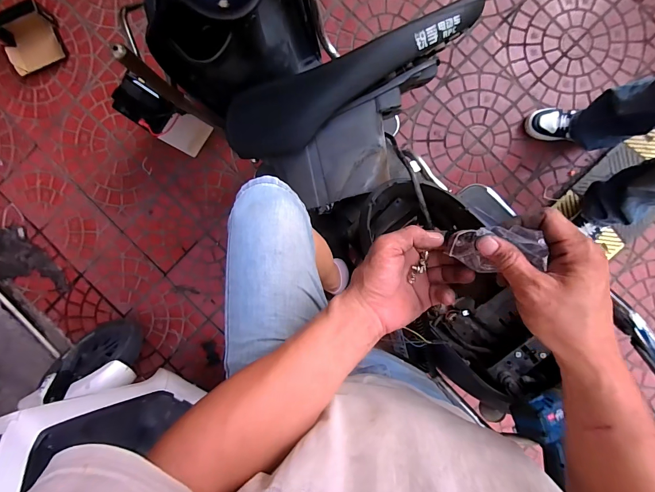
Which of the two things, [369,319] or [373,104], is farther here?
[373,104]

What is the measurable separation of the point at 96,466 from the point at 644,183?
128.6 centimetres

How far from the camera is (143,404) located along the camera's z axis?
3.216 ft

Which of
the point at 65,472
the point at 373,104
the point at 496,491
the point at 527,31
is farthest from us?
the point at 527,31

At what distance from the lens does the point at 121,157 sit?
1.329m

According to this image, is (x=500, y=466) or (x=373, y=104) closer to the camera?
(x=500, y=466)

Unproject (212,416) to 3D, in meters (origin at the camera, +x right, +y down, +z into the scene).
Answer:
(-0.105, 0.155, 0.306)

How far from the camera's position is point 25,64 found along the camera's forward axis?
1.272 meters

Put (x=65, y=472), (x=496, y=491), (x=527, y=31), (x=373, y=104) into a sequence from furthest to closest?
(x=527, y=31), (x=373, y=104), (x=496, y=491), (x=65, y=472)

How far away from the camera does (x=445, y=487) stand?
0.894 ft

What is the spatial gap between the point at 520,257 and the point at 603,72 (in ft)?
4.669

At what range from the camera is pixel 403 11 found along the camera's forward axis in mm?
1283

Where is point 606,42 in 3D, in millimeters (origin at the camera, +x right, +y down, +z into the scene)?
(1025, -751, 1263)

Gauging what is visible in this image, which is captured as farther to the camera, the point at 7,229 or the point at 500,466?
the point at 7,229

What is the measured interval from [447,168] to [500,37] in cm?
51.4

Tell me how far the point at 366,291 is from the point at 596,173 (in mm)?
1370

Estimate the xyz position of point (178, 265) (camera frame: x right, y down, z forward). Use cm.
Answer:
(-61.2, 7.8, 136.0)

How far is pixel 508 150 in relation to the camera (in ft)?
4.200

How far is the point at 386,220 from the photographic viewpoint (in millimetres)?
861

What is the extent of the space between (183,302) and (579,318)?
1.316m

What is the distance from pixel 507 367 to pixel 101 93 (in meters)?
1.648

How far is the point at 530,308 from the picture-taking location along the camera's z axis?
0.298 meters

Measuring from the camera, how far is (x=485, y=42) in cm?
126.5
